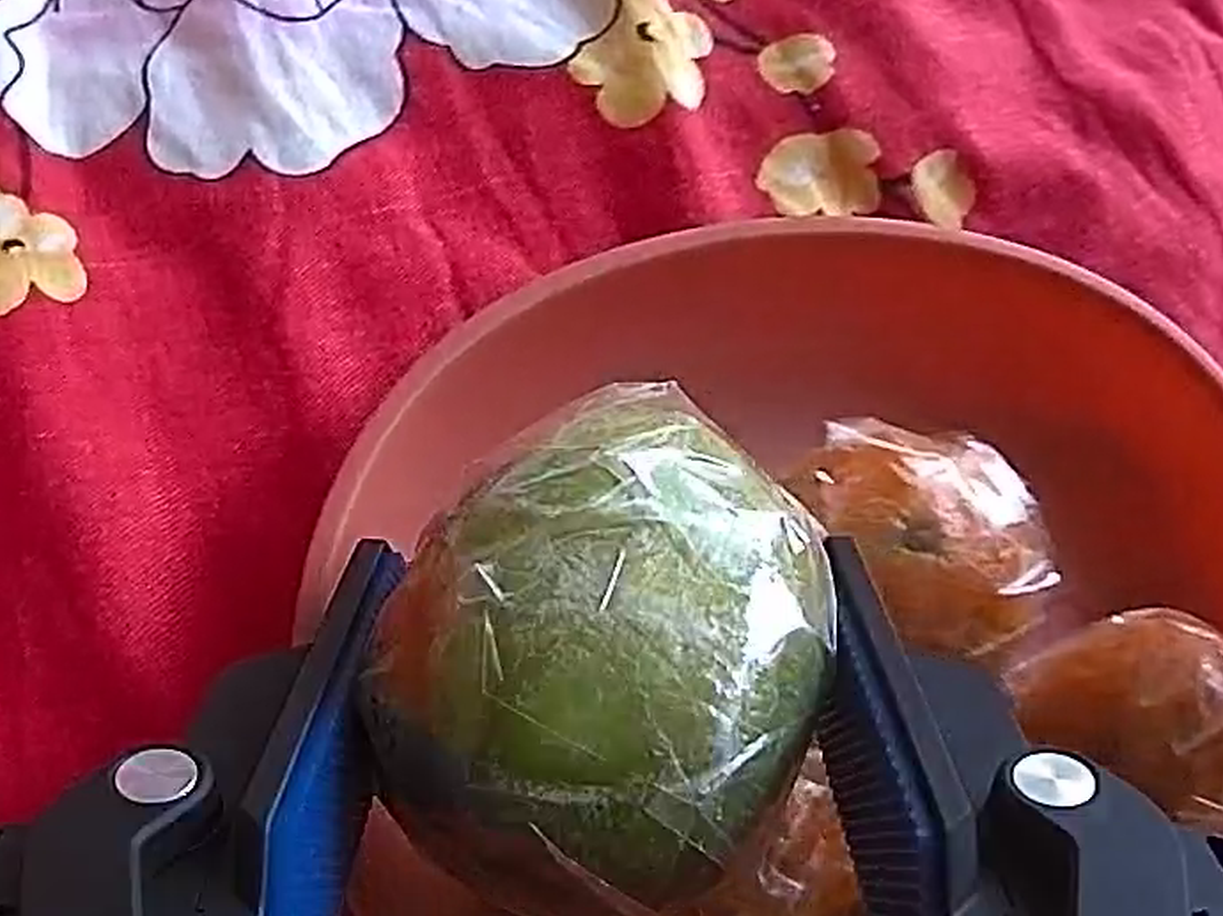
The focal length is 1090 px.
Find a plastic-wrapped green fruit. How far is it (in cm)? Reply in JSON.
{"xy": [601, 651], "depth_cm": 8.7}
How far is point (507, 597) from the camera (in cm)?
8.9
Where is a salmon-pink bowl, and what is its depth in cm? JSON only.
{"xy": [885, 314], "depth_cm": 16.6}
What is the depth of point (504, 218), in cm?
18.0
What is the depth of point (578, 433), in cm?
10.6
